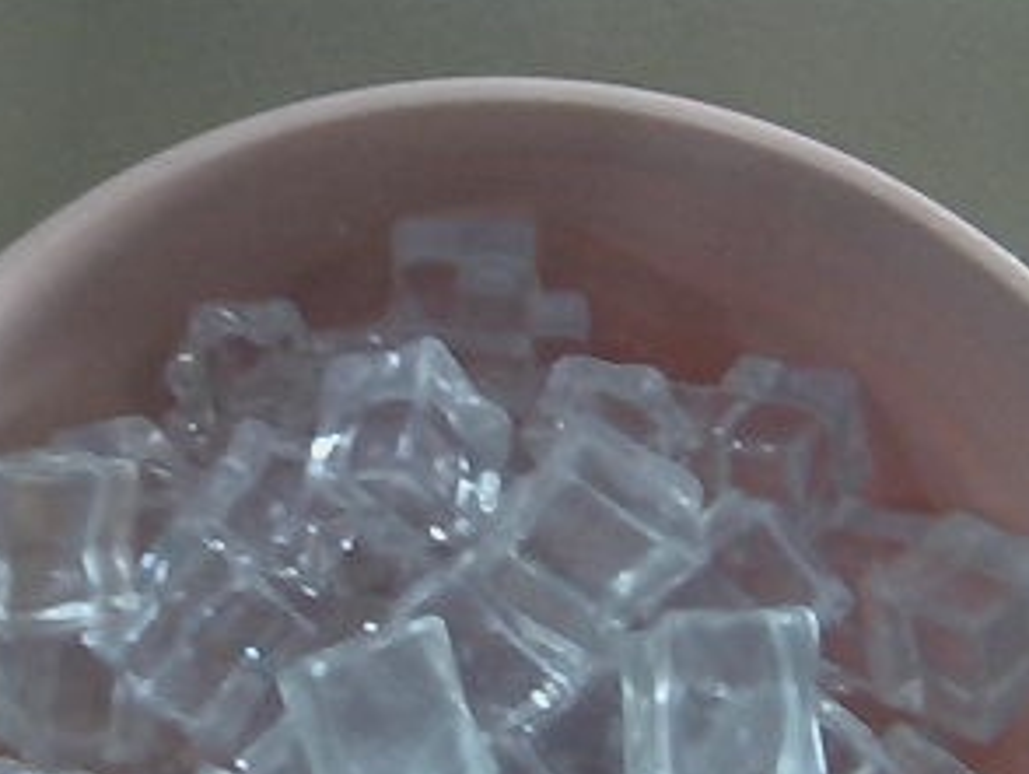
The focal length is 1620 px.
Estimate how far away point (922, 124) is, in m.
0.31
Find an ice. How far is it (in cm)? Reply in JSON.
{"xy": [719, 684], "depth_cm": 21.3}
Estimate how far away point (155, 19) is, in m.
0.32
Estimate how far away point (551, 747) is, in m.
0.23
